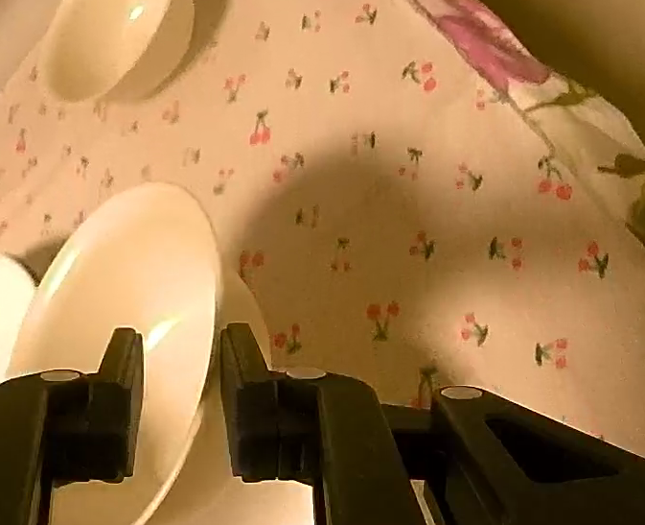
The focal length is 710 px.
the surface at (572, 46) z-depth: 599 millimetres.
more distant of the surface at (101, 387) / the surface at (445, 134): The surface at (445, 134).
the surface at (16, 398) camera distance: 85 millimetres.
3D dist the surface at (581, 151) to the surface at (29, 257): 328 millimetres.
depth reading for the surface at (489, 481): 74 millimetres.
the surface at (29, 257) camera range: 419 millimetres.
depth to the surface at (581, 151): 248 millimetres.
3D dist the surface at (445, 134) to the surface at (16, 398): 221 millimetres.
